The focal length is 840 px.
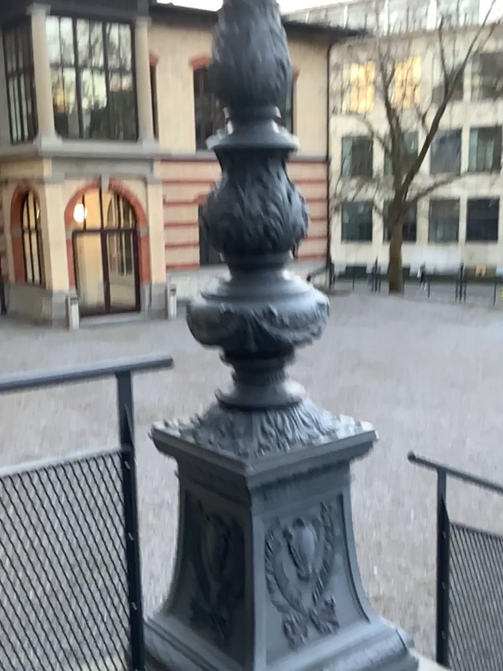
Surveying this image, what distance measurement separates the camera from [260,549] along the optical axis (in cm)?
222

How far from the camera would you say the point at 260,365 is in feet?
7.24

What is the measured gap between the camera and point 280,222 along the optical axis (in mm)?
2142

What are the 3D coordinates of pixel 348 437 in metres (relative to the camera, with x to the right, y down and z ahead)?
(0.26, 0.28, 2.27)

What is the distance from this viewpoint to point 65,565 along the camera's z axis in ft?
6.84

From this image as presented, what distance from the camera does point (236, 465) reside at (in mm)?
2117

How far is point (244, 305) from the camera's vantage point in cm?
216

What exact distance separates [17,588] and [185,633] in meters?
0.56

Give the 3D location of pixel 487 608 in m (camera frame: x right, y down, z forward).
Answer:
(0.87, 1.01, 3.07)

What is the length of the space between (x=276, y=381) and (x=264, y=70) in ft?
2.61

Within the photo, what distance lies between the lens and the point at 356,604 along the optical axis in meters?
2.44

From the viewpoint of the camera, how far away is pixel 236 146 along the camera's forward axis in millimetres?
2143

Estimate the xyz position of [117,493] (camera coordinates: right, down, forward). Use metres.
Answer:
(-0.34, 0.40, 2.14)

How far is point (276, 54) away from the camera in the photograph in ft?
7.05
